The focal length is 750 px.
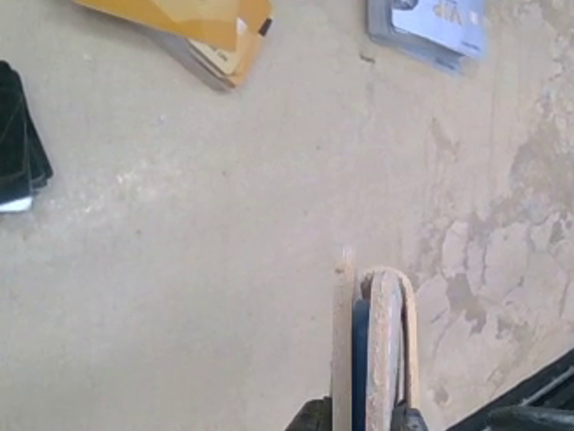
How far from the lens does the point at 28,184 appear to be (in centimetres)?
35.1

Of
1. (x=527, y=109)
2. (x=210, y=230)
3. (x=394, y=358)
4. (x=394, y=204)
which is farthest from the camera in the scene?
(x=527, y=109)

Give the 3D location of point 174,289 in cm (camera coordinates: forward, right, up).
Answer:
(40.7, -5.8, -4.0)

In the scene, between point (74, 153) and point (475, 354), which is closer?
point (74, 153)

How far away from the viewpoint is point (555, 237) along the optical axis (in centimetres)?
59.4

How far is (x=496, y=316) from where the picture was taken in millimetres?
542

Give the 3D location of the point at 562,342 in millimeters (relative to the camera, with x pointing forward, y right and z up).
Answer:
(581, 224, -102)

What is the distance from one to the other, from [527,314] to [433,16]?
0.763 ft

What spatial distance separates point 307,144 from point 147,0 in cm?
12.3

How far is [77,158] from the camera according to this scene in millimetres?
390

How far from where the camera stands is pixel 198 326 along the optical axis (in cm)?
41.1

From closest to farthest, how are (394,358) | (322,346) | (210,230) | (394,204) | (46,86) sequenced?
(394,358) → (46,86) → (210,230) → (322,346) → (394,204)

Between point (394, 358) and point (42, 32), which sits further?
point (42, 32)

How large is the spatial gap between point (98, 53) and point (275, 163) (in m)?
0.11

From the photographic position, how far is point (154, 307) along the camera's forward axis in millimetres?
400

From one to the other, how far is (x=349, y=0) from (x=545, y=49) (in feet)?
0.68

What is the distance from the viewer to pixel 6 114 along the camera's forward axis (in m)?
0.35

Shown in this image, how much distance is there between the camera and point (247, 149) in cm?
44.4

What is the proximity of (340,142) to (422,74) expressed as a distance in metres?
0.10

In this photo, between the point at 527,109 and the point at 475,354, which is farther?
the point at 527,109

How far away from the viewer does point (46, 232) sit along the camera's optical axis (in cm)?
37.7

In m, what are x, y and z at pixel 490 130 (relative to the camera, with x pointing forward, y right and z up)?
(0.564, 0.156, 0.065)

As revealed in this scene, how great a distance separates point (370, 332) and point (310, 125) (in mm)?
353
